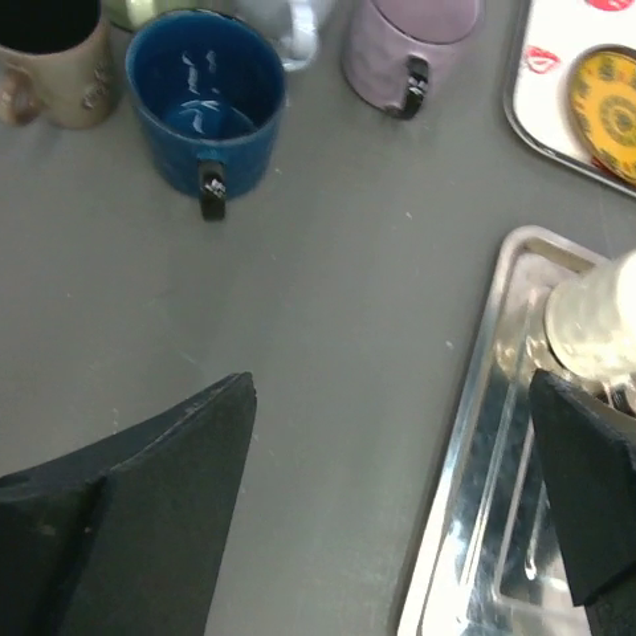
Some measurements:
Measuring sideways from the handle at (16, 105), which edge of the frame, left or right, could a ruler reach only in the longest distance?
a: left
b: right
b: right

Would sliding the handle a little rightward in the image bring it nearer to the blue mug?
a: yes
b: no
a: yes

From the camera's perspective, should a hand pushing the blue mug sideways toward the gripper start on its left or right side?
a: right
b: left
b: left

